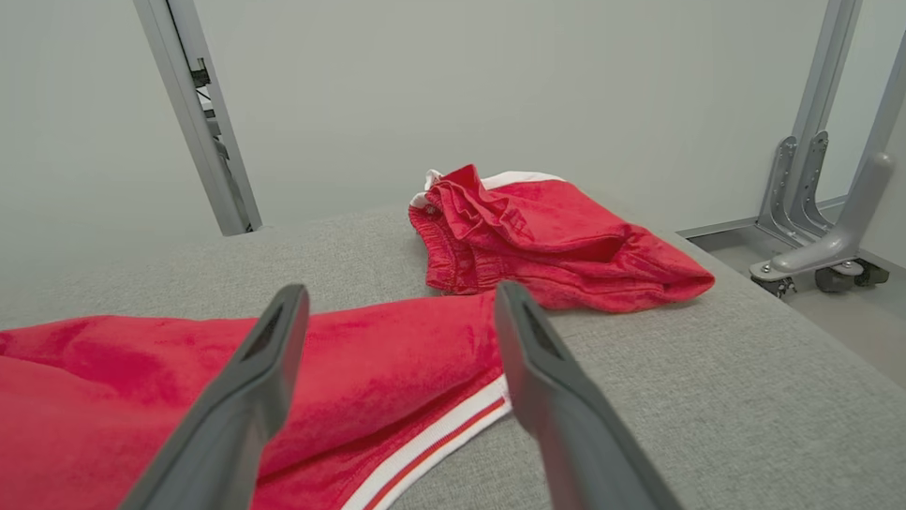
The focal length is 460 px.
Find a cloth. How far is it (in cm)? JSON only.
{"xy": [510, 226], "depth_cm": 27.1}
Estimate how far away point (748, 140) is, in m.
0.825
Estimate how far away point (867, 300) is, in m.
0.763
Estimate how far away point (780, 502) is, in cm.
16.3
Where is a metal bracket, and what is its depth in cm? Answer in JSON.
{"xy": [805, 212], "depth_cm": 88.6}
